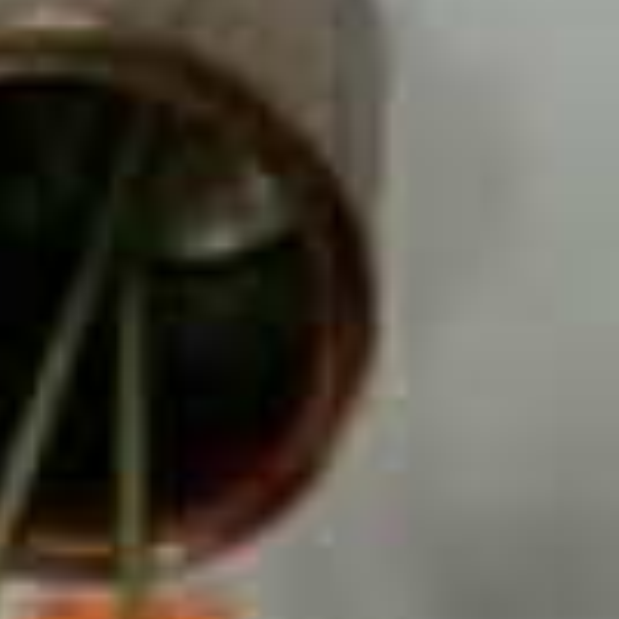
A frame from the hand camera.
depth order the spot at pixel (531, 189) vs the spot at pixel (60, 503) - farther: the spot at pixel (531, 189)
depth order the spot at pixel (614, 235) vs the spot at pixel (143, 577) - farther: the spot at pixel (614, 235)
the spot at pixel (115, 512) depth from viewpoint: 229 mm
the spot at pixel (291, 457) distance from lens: 212 mm
the spot at pixel (97, 549) depth estimate: 222 mm
the spot at pixel (60, 503) distance from the spot at pixel (291, 457): 44 mm
